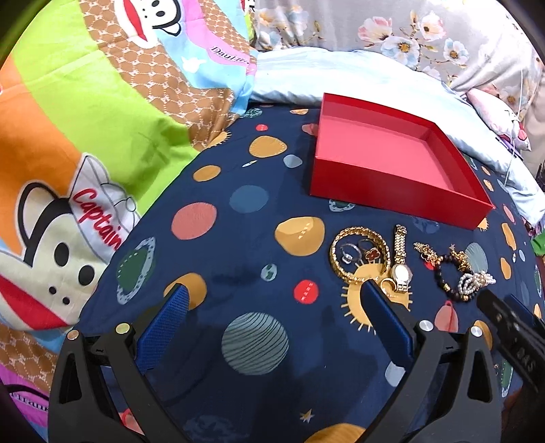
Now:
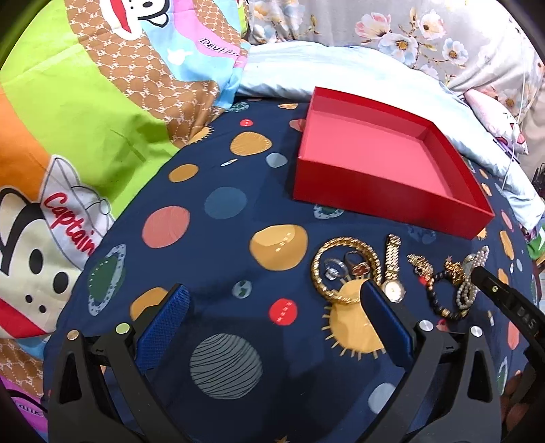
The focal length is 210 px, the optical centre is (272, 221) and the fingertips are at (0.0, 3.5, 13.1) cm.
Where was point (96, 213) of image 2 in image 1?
[123, 210]
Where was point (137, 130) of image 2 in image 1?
[161, 133]
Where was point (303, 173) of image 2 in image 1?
[319, 172]
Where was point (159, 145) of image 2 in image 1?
[181, 148]
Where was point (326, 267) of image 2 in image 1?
[342, 252]
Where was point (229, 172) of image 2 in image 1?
[250, 172]
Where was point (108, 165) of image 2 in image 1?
[136, 164]
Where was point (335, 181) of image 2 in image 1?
[347, 178]
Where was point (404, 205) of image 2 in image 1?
[409, 200]
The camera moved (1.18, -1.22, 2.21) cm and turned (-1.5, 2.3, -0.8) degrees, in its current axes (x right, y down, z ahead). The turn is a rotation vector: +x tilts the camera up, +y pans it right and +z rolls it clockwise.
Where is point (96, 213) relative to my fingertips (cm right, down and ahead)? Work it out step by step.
In image 1: (123, 210)
Lens distortion: too large to triangulate
Depth by eye ≈ 17.2 cm
Right of the camera ≈ -19.6 cm
Down from the camera ≈ -0.9 cm
From the fingertips = (right, down, depth) − fingertips = (-19.6, -0.9, 17.2) − (0.0, 3.5, 13.1) = (-19.6, -4.4, 4.1) cm
If I closed now, would that point be between the fingertips? no
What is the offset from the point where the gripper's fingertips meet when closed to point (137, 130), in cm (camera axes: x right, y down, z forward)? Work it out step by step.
In image 1: (161, 133)
Lens distortion: too large to triangulate
Depth by eye ≈ 20.3 cm
Right of the camera ≈ -16.8 cm
Down from the camera ≈ -11.4 cm
From the fingertips = (right, down, depth) − fingertips = (-16.8, -11.4, 20.3) − (0.0, 3.5, 13.1) = (-16.8, -14.9, 7.2) cm
If I closed now, would that point be between the fingertips? no
